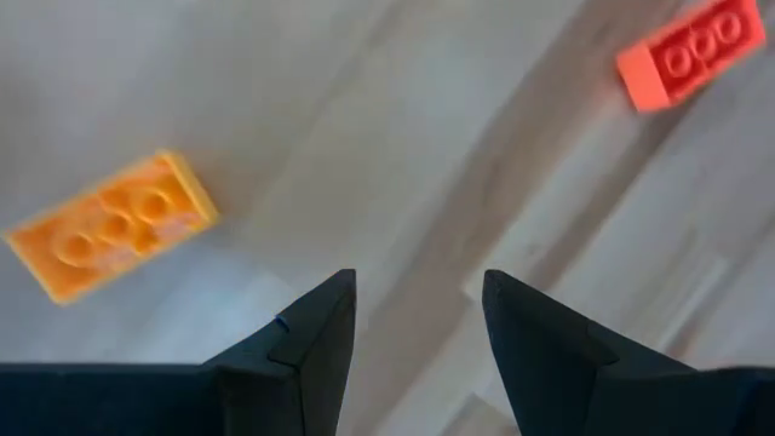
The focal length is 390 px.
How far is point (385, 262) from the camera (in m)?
0.19
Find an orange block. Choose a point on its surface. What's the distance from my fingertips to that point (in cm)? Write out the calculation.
Where the fingertips would meet: pixel (426, 290), depth ~ 11.0 cm
Orange block: pixel (125, 222), depth ~ 15.0 cm
Forward = object depth - fingertip depth = 15.0 - 11.0 = 4.0 cm
Right of the fingertips ~ -11.3 cm
Down from the fingertips ~ -1.9 cm
Straight-line distance = sqrt(forward**2 + right**2 + down**2) = sqrt(4.0**2 + (-11.3)**2 + (-1.9)**2) = 12.1 cm
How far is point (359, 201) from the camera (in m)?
0.19
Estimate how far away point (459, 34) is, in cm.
18.5
